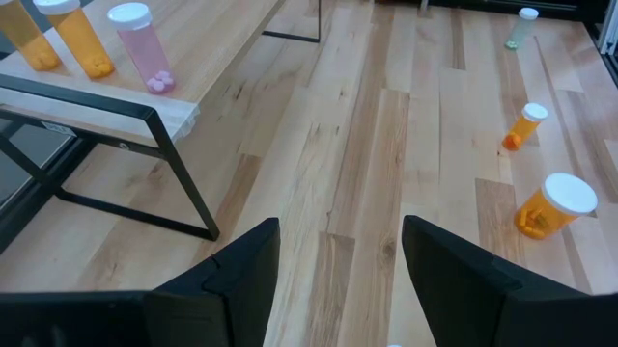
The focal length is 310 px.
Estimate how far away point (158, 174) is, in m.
0.39
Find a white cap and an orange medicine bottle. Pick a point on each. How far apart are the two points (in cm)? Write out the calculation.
White cap: pixel (570, 194), depth ≈ 29.6 cm
Orange medicine bottle: pixel (535, 114), depth ≈ 36.9 cm
Gap across the image ≈ 9.3 cm
Depth gap = 36.9 − 29.6 = 7.3 cm
Total distance = √(gap across the image² + depth gap²) = √(9.3² + 7.3²) = 11.8 cm
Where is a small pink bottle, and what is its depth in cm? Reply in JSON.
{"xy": [129, 15], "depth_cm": 20.7}
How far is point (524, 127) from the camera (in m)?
0.39
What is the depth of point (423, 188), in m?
0.38
